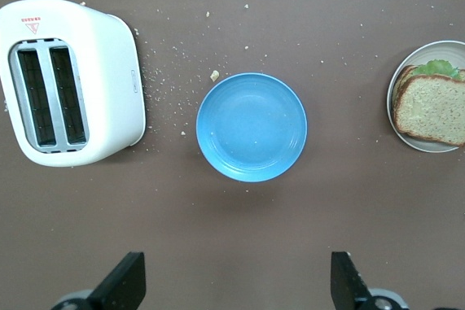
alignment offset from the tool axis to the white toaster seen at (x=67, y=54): 26 centimeters left, then 16 centimeters up
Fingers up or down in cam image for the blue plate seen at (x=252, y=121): up
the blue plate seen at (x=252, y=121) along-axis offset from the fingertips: 42 centimeters
